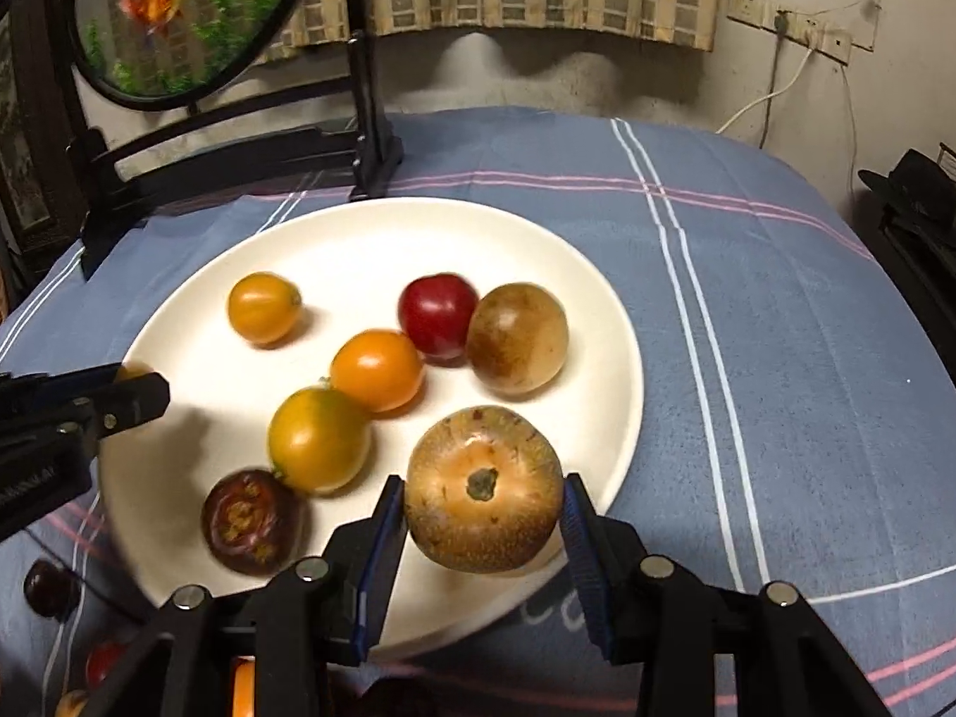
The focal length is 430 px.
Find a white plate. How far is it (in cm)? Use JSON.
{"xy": [352, 258], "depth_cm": 24.6}
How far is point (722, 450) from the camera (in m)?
0.162
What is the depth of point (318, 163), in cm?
31.7
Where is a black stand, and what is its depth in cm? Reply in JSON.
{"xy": [368, 150], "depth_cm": 29.0}
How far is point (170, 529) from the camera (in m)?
0.135
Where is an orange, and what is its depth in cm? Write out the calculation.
Position in the image: (380, 370)
Edges: (345, 344), (417, 393)
Apparent size = √((417 − 345)² + (393 − 344)²) = 87 px
True size ≈ 3.5 cm
Depth = focal length × true size / apparent size = 430 × 3.5 / 87 = 17.3 cm
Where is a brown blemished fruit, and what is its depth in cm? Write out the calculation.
Position in the image: (485, 475)
Edges: (483, 406), (483, 572)
Apparent size = 572 − 406 = 166 px
True size ≈ 4.4 cm
Depth = focal length × true size / apparent size = 430 × 4.4 / 166 = 11.4 cm
